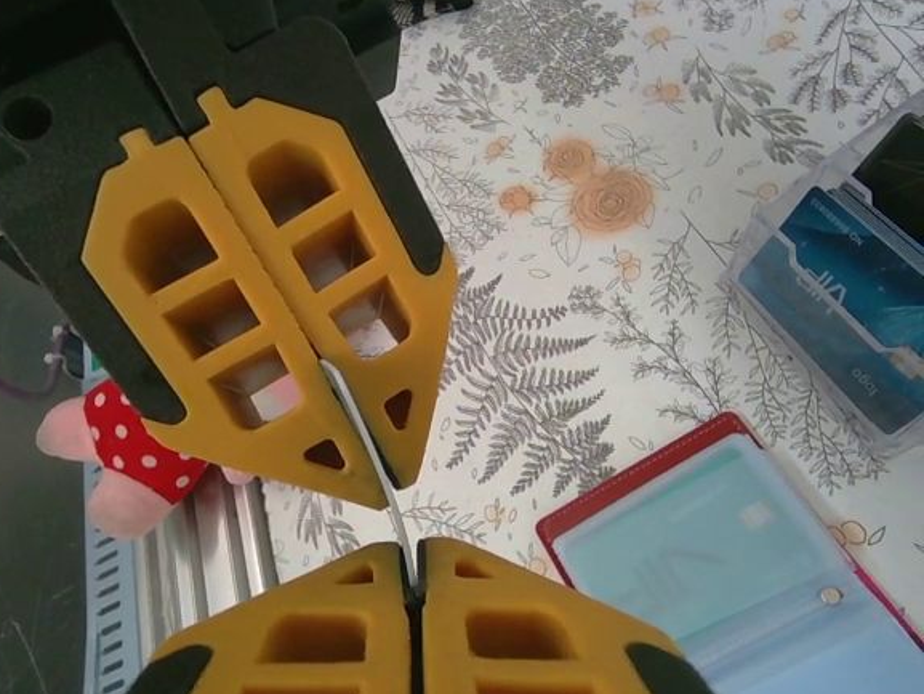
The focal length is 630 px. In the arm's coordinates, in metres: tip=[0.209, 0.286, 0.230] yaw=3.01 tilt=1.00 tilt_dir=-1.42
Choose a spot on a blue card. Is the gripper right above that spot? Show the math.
Blue card: at (836, 289)
Where the gripper would land: (619, 635)
Gap right in the picture ≈ 0.112 m
Gap up in the picture ≈ 0.125 m
Picture right, in the arm's axes = (cos(yaw), sin(yaw)) = (cos(3.01), sin(3.01)) = (-0.991, 0.131)
Picture up, in the arm's axes = (-sin(yaw), cos(yaw)) = (-0.131, -0.991)
Move = gap right × picture right + gap up × picture up = 0.112 × (-0.991, 0.131) + 0.125 × (-0.131, -0.991) = (-0.127, -0.109) m
Target = tip + move = (0.209, 0.286) + (-0.127, -0.109) = (0.082, 0.177) m
Length of the move = √((-0.127)² + (-0.109)²) = 0.167 m
Lined up (within 0.02 m)? 0.167 ≥ 0.02, so no
